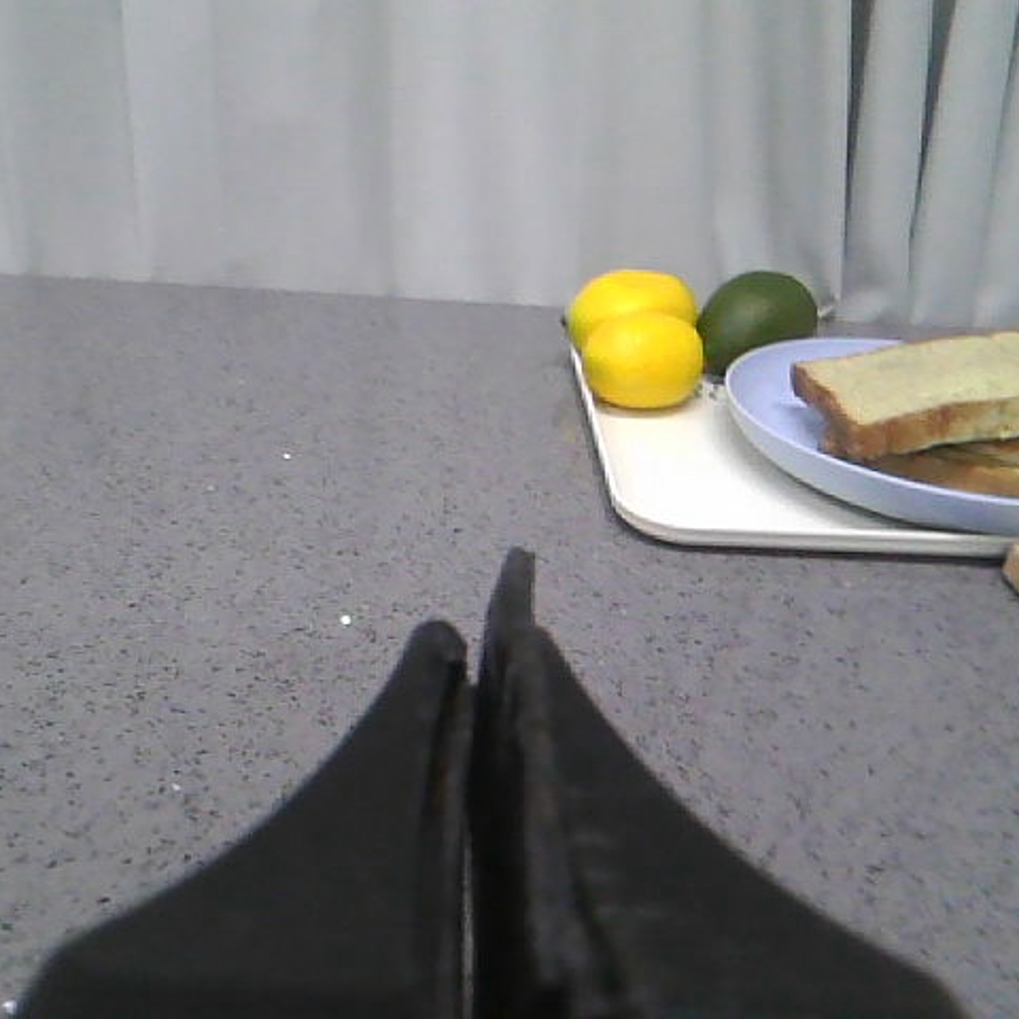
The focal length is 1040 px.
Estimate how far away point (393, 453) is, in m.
0.549
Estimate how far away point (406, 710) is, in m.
0.095
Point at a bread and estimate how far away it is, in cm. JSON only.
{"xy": [903, 398], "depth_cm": 51.1}
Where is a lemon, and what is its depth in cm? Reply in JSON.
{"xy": [644, 359], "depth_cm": 57.9}
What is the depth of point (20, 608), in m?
0.409
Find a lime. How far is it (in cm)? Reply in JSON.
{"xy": [756, 308], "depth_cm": 63.4}
